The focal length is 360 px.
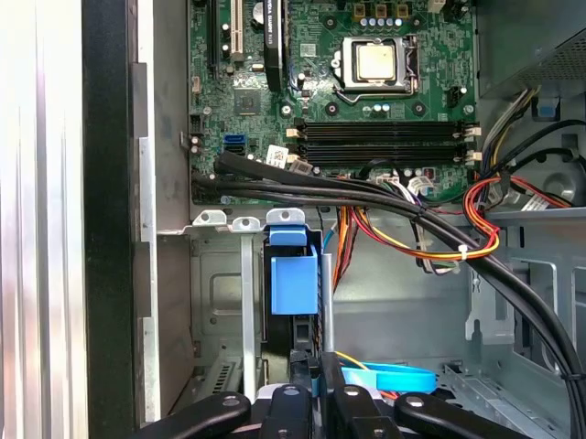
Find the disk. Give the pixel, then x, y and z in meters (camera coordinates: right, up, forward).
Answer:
[293,284], at (0.000, -0.027, 0.162)

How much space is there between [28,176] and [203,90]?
0.172 meters

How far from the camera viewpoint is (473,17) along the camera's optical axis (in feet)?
1.031

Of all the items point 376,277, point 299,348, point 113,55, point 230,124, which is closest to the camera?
point 113,55

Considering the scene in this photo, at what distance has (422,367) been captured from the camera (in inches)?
12.61

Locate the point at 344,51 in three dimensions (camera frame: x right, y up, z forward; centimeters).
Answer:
(4.3, 14.4, 30.2)

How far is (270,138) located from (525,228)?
203mm

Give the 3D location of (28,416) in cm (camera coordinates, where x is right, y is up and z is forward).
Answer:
(-23.1, -16.9, 31.3)

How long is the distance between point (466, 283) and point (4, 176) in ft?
1.378

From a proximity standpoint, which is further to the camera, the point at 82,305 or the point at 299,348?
the point at 82,305

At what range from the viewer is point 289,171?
0.235m

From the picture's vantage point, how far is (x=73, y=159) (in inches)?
12.38

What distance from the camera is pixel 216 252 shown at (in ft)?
1.028

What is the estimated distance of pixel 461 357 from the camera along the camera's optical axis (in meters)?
0.323

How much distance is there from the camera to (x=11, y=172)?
31.3 cm

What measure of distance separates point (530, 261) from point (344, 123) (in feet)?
0.562

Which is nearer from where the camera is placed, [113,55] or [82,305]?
[113,55]

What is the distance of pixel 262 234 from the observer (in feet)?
0.566
